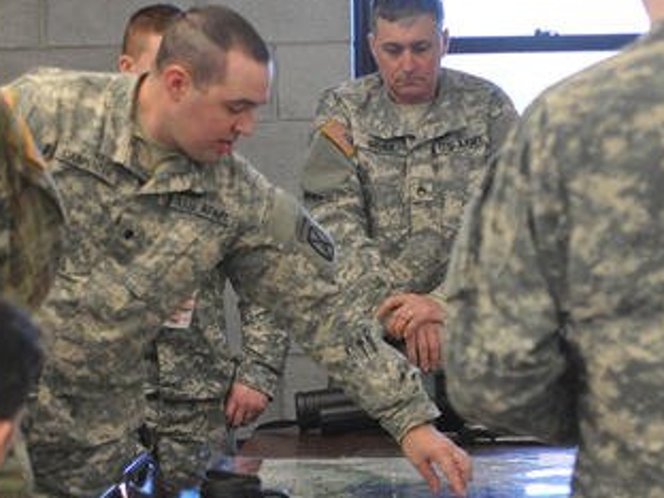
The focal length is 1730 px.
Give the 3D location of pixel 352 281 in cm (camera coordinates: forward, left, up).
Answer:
(434, -5, -8)

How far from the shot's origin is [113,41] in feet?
17.5

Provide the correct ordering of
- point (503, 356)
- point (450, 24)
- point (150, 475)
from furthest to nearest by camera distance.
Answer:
point (450, 24)
point (150, 475)
point (503, 356)

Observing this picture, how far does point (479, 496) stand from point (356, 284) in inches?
48.9

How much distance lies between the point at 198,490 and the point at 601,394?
662 millimetres

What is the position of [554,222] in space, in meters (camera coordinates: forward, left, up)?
(1.89, -0.24, 0.03)

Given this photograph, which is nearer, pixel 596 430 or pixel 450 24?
pixel 596 430

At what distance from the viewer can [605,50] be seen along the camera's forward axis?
18.5 ft

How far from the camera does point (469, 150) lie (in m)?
4.58

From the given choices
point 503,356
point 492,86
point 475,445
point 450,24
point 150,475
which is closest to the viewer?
point 503,356

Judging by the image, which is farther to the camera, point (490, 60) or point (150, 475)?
point (490, 60)

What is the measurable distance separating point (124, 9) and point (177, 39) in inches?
87.7

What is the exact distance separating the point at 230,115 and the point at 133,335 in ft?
1.55

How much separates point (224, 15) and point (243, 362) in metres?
1.16

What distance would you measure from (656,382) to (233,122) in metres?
1.47

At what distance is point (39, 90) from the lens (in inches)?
131

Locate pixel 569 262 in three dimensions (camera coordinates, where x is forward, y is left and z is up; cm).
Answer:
(188, -26, -2)

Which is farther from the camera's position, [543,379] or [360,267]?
[360,267]

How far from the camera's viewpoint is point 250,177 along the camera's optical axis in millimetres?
3300

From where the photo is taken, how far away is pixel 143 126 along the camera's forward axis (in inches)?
128

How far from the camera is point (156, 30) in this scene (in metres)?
4.29

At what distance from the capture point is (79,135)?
3.26 m

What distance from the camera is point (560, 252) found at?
190cm
